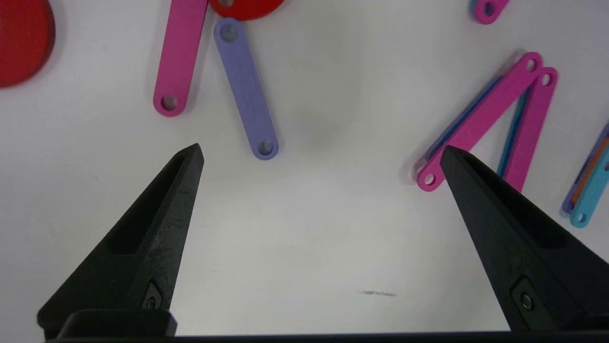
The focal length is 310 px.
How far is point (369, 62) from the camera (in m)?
0.210
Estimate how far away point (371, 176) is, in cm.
23.0
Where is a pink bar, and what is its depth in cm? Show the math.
Location: (179, 57)
Opposite edges: (161, 53), (195, 59)
Size in the image = sqrt((195 - 161)^2 + (59 - 53)^2) = 35 px
Actual size: about 1.9 cm
Depth = focal length * actual size / size in the image = 310 * 1.9 / 35 = 16.8 cm
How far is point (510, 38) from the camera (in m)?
0.232
